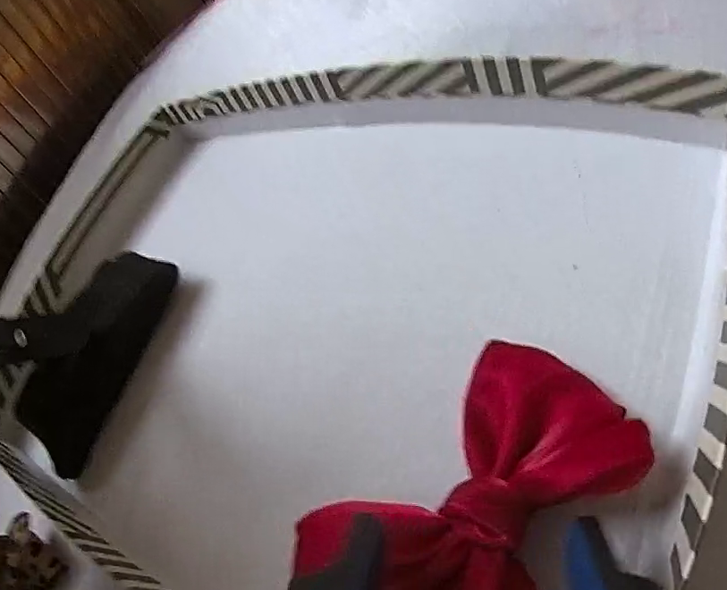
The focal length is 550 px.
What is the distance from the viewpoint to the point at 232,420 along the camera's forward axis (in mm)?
201

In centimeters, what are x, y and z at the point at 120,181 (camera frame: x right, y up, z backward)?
(-15.5, 7.5, -31.8)

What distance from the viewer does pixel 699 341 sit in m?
0.14

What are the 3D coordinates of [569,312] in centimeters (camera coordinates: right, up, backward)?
(6.5, -0.5, -16.6)

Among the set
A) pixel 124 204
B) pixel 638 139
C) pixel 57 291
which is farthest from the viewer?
pixel 124 204

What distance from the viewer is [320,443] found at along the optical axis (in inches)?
7.02

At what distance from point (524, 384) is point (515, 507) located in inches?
1.43

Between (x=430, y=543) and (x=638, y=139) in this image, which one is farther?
(x=638, y=139)

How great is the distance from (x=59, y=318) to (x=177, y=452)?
0.257 feet

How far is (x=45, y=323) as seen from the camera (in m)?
0.20

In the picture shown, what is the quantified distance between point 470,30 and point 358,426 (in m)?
0.20

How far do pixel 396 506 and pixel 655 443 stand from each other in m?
0.07

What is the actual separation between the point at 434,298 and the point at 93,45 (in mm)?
568

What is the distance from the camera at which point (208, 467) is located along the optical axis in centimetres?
19.5

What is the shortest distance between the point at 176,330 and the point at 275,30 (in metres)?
0.21

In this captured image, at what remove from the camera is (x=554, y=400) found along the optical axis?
0.453ft

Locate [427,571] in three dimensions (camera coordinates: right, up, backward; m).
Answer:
(0.014, -0.066, -0.119)

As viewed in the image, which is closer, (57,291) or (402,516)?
(402,516)

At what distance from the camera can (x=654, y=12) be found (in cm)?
20.7

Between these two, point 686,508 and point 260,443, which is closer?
point 686,508

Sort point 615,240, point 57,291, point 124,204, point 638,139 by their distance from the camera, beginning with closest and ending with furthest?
point 615,240 → point 638,139 → point 57,291 → point 124,204

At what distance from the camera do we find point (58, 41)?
1.612 ft

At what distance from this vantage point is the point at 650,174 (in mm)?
183
